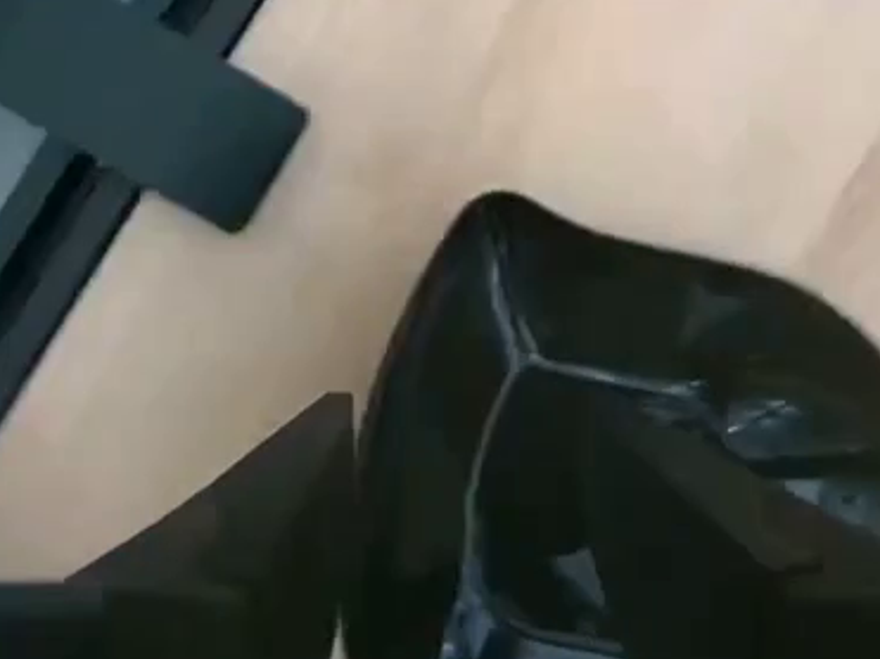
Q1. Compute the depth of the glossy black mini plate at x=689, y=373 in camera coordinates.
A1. ~0.105 m

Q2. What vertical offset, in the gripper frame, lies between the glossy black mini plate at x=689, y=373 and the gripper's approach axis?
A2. Up: 0.009 m

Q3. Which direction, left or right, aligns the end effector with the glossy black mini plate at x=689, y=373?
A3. Right

